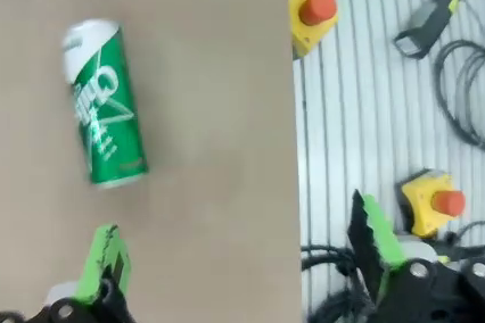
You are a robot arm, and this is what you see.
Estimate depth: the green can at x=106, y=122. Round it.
0.32 m
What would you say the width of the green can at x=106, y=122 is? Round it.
0.05 m
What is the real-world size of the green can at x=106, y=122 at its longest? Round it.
0.13 m
